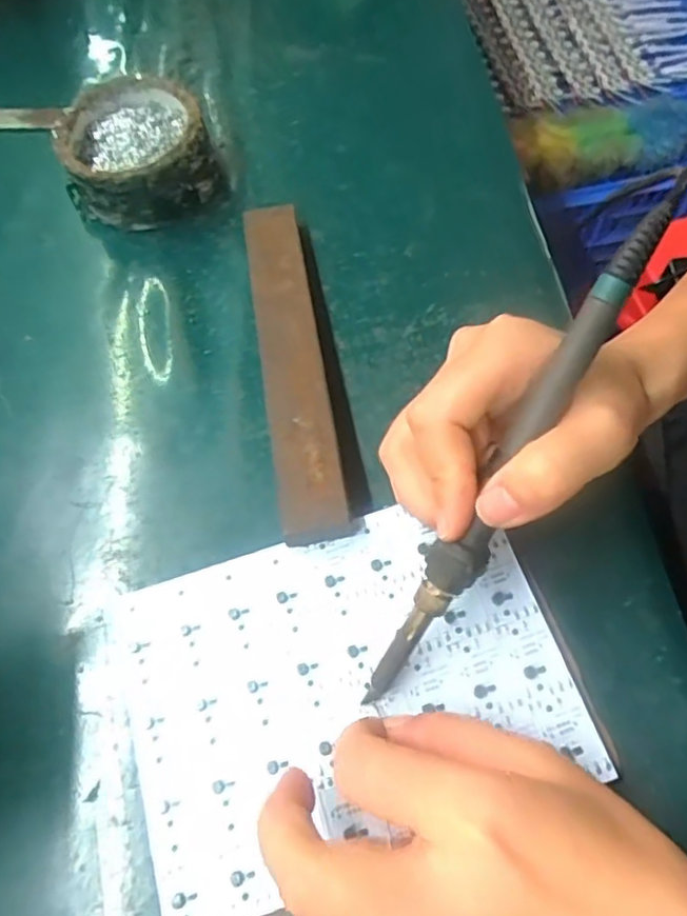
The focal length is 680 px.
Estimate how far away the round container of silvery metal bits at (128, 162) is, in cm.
40.0
